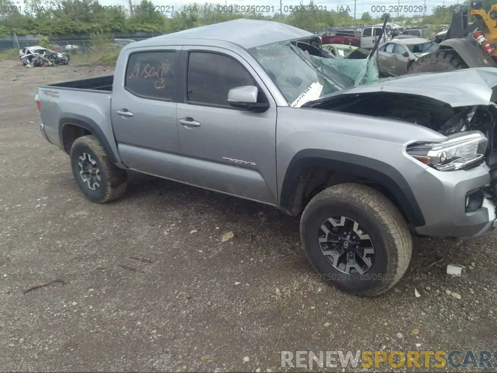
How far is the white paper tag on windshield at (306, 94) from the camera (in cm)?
343.8
